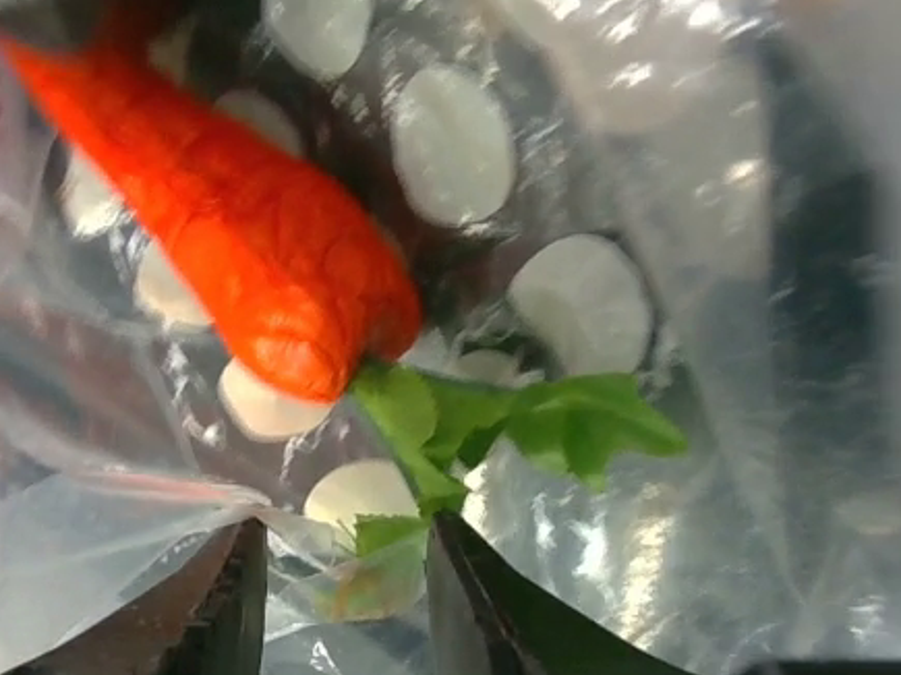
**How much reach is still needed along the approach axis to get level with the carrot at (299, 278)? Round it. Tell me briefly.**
I'd say 3 cm.

